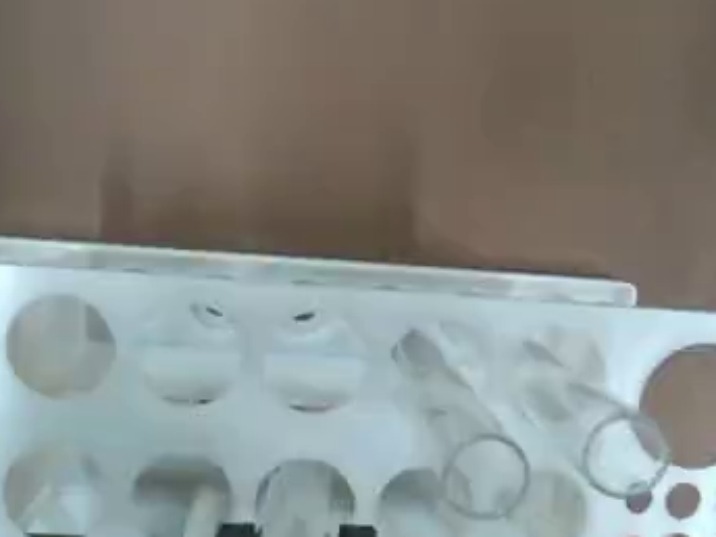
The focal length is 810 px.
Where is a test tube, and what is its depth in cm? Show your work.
Location: (479, 461)
Opposite edges: (436, 342), (499, 517)
Apparent size = sqrt((499 - 436)^2 + (517 - 342)^2) = 186 px
Real size ≈ 4.3 cm
Distance = focal length * real size / apparent size = 810 * 4.3 / 186 = 18.7 cm
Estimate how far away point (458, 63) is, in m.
0.27
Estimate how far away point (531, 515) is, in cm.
19.1
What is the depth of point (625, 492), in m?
0.18
